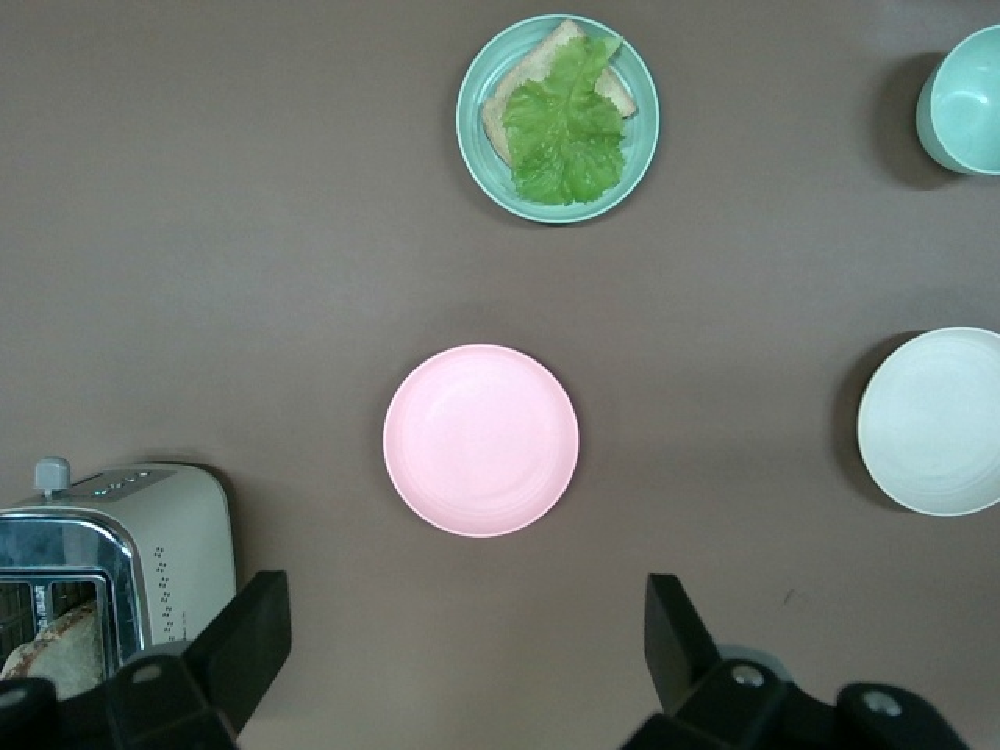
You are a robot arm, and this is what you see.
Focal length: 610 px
In order to be centred horizontally, the toaster would have to be shifted to the right.
In image terms, the vertical direction the toaster must move to reach the mint-green plate @ (505, 50) is up.
Carrying the toaster to the mint-green plate @ (505, 50) means a horizontal move to the right in the frame.
